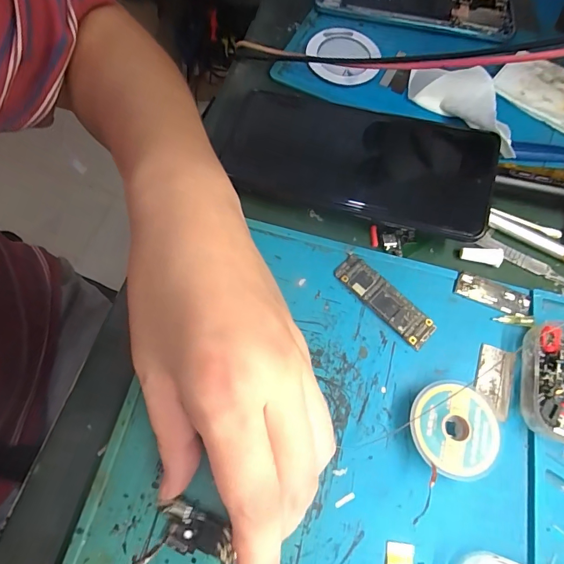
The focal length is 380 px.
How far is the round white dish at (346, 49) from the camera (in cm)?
29.0
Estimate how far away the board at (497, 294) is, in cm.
22.9
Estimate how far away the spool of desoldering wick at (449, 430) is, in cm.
19.6
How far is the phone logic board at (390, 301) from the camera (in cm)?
22.3
